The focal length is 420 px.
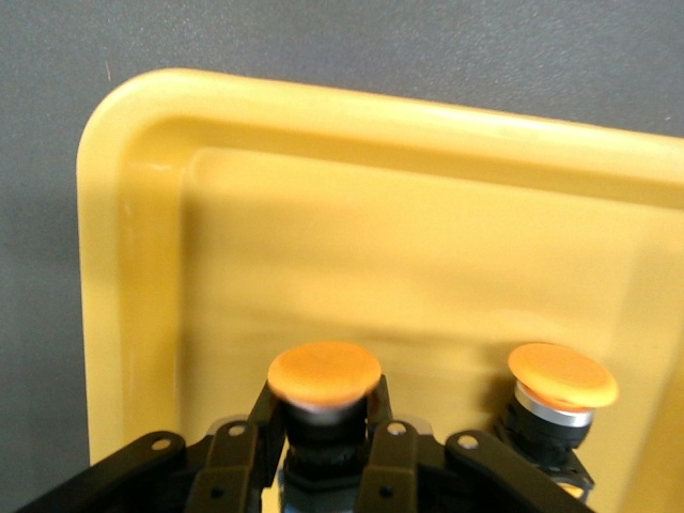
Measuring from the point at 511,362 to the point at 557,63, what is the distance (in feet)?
0.389

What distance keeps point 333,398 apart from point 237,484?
0.144 feet

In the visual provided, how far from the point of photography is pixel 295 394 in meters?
0.129

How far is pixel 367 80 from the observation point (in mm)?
160

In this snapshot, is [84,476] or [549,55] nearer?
[84,476]

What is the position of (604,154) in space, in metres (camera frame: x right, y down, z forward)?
(0.087, -0.035, 0.137)

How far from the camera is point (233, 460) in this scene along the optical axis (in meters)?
0.103

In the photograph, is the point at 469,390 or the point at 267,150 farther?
the point at 469,390

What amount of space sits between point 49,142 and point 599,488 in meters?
0.299

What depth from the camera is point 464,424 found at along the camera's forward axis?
0.196 meters

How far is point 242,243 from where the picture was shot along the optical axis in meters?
0.175

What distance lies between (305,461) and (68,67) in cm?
17.3

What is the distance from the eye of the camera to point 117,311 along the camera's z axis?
0.148 meters

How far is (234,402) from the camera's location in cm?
19.6

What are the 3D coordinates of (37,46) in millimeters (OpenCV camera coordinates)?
(-120, -83, 161)

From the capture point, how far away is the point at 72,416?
0.671ft

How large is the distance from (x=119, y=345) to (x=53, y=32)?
4.87 inches

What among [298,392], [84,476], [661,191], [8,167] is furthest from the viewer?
[8,167]

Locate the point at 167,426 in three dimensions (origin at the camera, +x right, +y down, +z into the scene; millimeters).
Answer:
(-81, 77, 187)

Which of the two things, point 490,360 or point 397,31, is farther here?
point 490,360

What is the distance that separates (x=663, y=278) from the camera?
0.174 metres

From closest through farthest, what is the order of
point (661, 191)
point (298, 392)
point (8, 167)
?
point (298, 392) < point (661, 191) < point (8, 167)

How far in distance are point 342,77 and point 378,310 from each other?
0.097 meters
